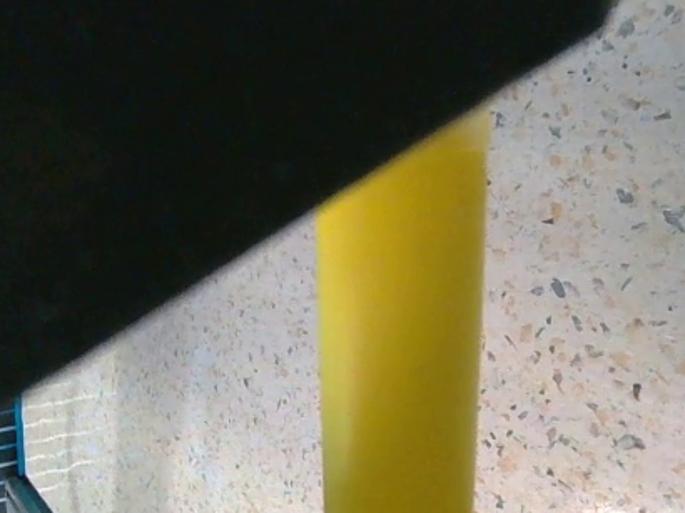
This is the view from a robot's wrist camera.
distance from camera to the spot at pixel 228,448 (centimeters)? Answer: 28.8 cm
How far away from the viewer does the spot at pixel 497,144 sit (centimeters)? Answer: 16.5 cm
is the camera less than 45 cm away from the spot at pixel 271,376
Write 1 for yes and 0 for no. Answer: 1
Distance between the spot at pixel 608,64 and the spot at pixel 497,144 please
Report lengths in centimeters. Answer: 3.4 cm
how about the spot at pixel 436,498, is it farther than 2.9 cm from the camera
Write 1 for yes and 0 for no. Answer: 1
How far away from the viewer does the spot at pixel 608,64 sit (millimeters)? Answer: 140 mm
